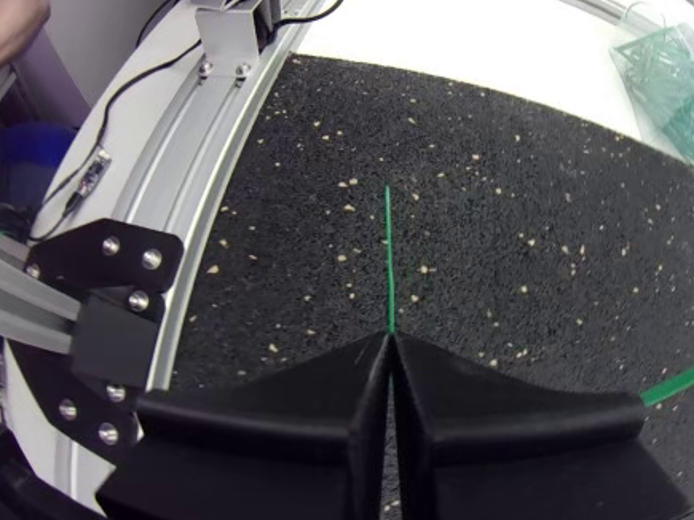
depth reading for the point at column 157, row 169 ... 9.8in
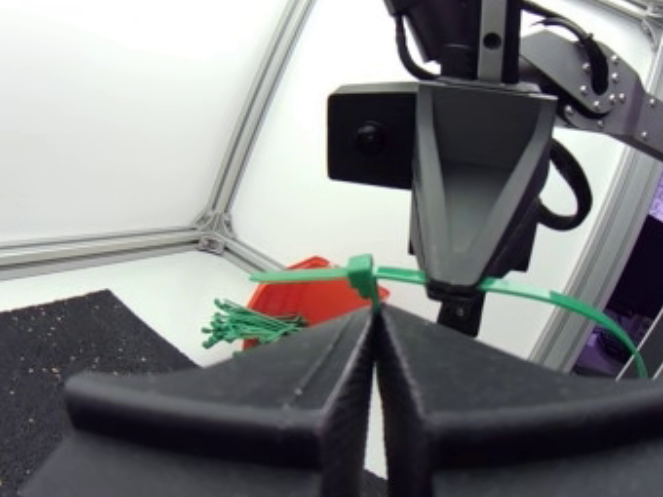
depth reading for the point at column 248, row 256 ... 35.3in
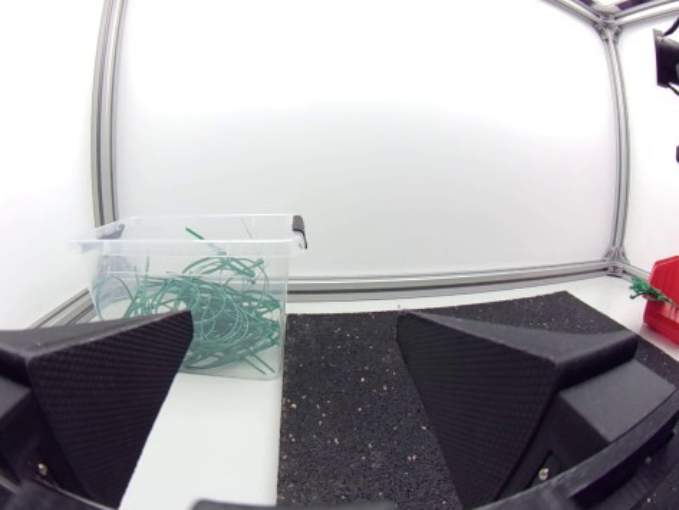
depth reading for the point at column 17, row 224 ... 11.5in
